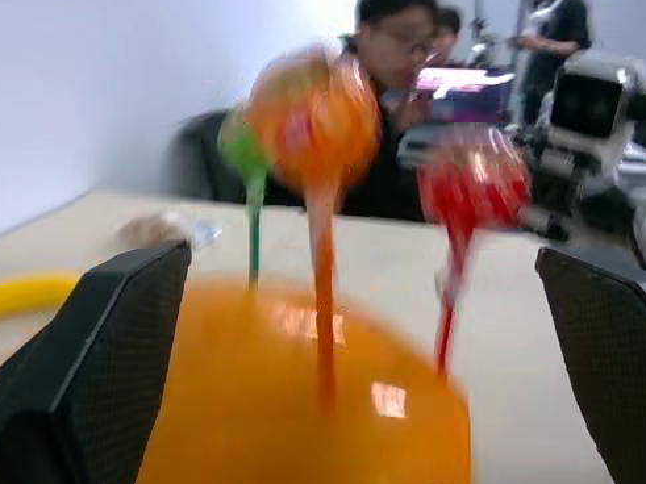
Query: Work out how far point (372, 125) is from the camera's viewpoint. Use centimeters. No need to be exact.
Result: 15 centimeters.
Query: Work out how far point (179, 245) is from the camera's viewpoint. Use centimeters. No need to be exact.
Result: 10 centimeters.
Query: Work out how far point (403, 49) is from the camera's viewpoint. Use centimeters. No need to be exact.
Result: 98 centimeters.
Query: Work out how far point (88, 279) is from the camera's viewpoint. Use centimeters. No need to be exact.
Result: 8 centimeters.
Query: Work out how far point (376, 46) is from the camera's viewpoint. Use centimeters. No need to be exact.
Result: 98 centimeters.
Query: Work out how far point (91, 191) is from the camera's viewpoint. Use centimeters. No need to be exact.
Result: 83 centimeters.
